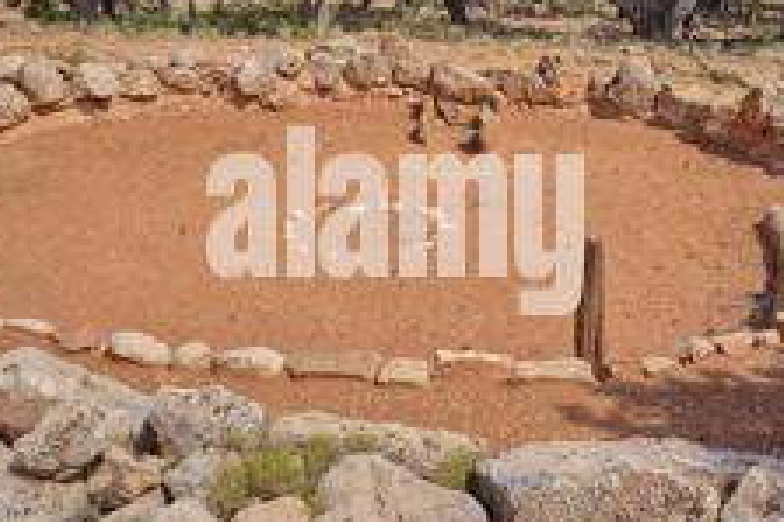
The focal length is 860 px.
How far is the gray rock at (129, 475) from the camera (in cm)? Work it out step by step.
Opposite edges: (85, 478), (163, 478)
True span ≈ 31.3 cm
Span in the image = 163 - 85 = 78 px
Distance from the camera = focal length · true span / span in the image = 860 · 31.3 / 78 = 345.1 cm
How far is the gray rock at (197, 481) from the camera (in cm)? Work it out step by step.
Opposite edges: (164, 475), (236, 475)
True span ≈ 29.2 cm
Span in the image = 236 - 164 = 72 px
Distance from the camera = focal length · true span / span in the image = 860 · 29.2 / 72 = 348.8 cm
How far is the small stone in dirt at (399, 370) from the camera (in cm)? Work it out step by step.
Opposite edges: (378, 371), (431, 372)
True span ≈ 30.2 cm
Span in the image = √((431 - 378)² + (372 - 371)²) = 53 px
Distance from the camera = focal length · true span / span in the image = 860 · 30.2 / 53 = 490.0 cm
